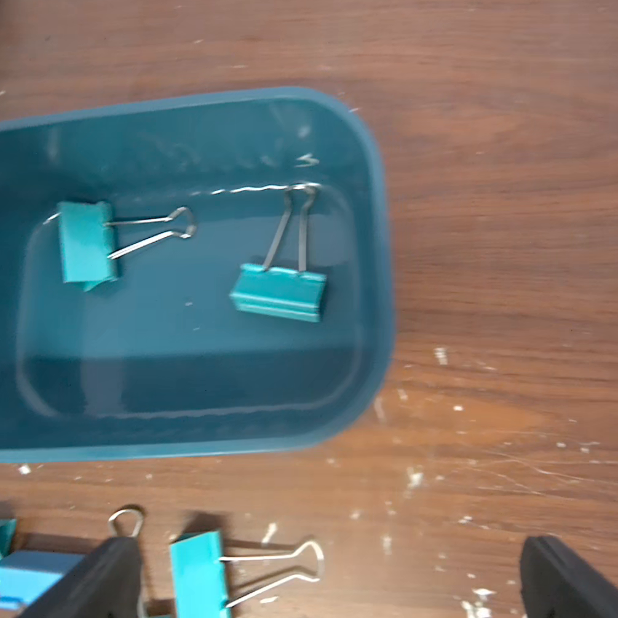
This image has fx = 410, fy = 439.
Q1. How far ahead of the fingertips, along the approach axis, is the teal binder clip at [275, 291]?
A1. The teal binder clip at [275, 291]: 17.1 centimetres.

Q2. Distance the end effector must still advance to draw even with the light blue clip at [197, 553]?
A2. 9.1 centimetres ahead.

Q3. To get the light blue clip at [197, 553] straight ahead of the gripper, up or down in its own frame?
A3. It's down in the gripper's frame.

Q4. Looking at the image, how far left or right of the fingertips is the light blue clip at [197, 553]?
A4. Best guess: 6.4 centimetres to the left.

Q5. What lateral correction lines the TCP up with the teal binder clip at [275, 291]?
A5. It's 2.2 centimetres to the left.

